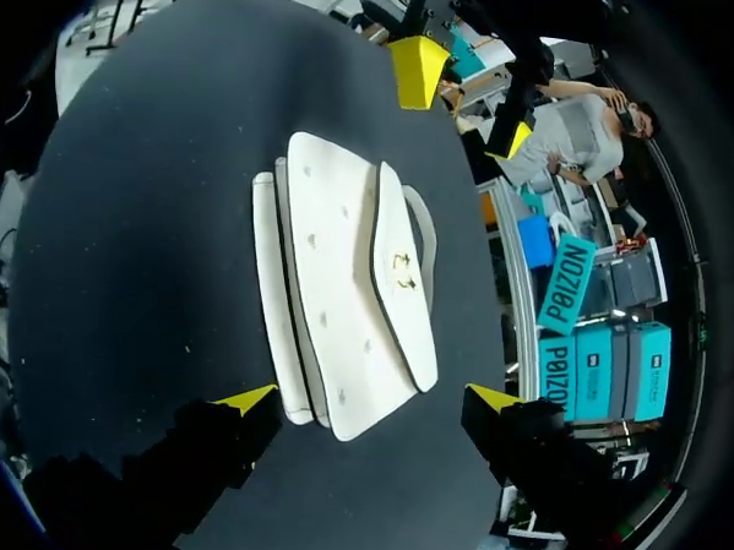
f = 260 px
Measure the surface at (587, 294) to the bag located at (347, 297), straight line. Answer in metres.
1.277 metres
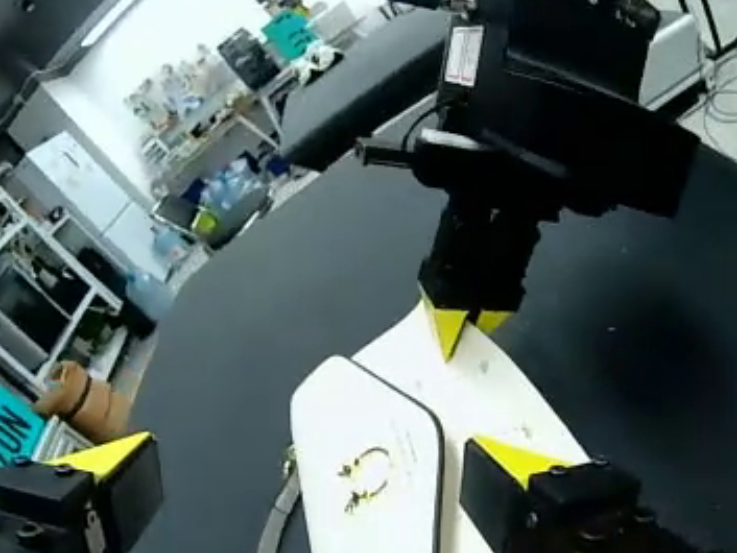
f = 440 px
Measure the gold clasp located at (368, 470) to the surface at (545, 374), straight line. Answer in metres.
0.118 metres
